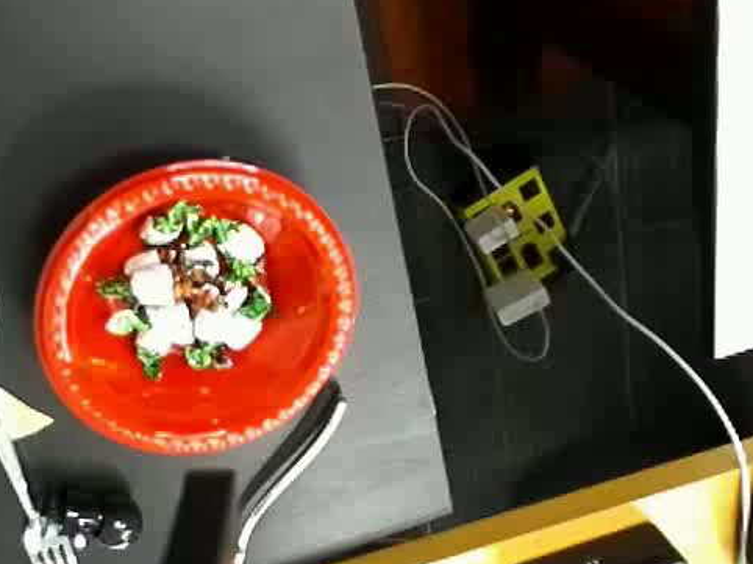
Input: If you had to point to where the shallow red bowl @ (208,410) is, would you point right or left of centre? Format: JSON
Output: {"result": "left"}
Input: After a vertical flip of this frame, where would the shallow red bowl @ (208,410) appear: right or left? Format: JSON
Output: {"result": "left"}
